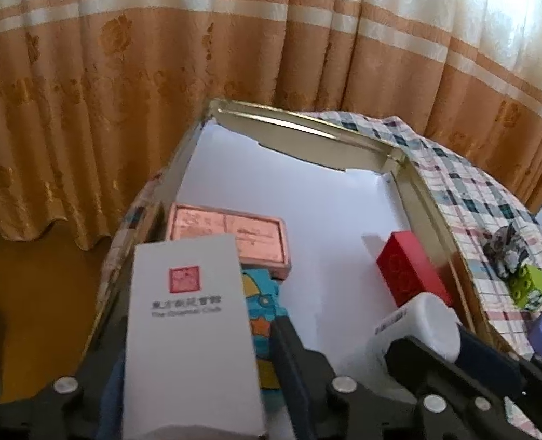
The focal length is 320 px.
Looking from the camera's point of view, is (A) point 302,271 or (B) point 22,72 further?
(B) point 22,72

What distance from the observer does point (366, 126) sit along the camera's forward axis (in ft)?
1.377

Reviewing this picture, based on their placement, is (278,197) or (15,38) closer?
(278,197)

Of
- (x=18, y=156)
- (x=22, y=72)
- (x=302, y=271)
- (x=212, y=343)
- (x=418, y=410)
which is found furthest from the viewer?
(x=18, y=156)

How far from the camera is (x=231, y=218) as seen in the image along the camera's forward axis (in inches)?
7.65

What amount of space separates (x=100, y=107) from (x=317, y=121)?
483 mm

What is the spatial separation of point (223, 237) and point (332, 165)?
214 mm

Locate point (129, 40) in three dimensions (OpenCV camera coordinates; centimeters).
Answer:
(-25.9, -36.8, 51.4)

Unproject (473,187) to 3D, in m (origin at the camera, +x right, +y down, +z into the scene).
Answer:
(0.294, -0.051, 0.386)

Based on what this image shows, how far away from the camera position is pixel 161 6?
497 millimetres

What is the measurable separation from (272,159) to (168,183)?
4.69 inches

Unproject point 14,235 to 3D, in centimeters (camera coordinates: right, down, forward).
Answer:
(-80.8, 3.6, 76.8)

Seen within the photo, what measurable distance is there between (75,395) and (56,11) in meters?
0.686

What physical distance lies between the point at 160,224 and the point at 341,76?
0.512 m

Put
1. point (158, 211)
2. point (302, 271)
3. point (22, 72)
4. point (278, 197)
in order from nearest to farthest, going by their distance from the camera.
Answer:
point (158, 211), point (302, 271), point (278, 197), point (22, 72)

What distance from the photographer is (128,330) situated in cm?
9.1

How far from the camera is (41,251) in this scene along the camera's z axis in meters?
0.805

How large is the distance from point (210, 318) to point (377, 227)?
194 millimetres

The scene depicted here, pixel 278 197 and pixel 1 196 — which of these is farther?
pixel 1 196

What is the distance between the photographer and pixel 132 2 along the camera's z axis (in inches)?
18.39

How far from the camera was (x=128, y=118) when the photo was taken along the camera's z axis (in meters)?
0.623

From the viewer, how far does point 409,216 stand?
0.863ft

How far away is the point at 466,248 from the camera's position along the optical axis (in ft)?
0.936
